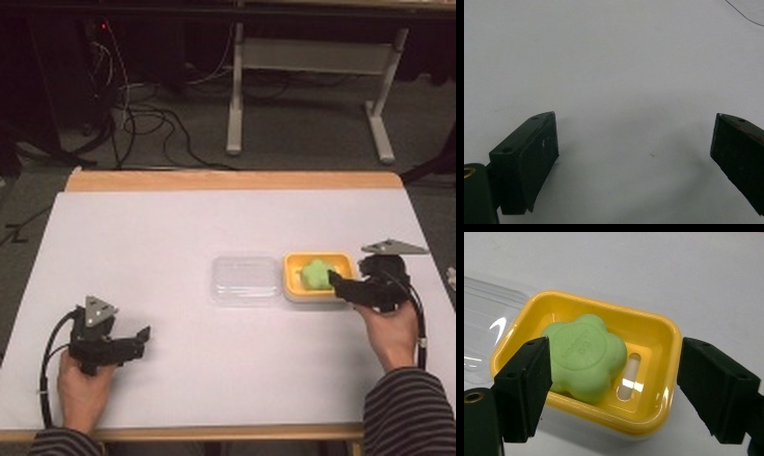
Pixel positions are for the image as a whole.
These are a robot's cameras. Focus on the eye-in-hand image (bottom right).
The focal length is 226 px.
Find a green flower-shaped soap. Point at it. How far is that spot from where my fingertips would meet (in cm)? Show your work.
Where the fingertips would meet: pixel (613, 362), depth ≈ 11.2 cm
Green flower-shaped soap: pixel (585, 356), depth ≈ 15.0 cm
Ahead = object depth - fingertip depth = 15.0 - 11.2 = 3.8 cm
Right of the fingertips ≈ -1.5 cm
Down from the fingertips ≈ -0.1 cm
Total distance = sqrt(ahead^2 + right^2 + down^2) = sqrt(3.8^2 + (-1.5)^2 + (-0.1)^2) = 4.1 cm
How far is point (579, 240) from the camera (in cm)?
29.0
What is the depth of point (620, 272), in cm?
25.6
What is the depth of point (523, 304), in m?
0.24
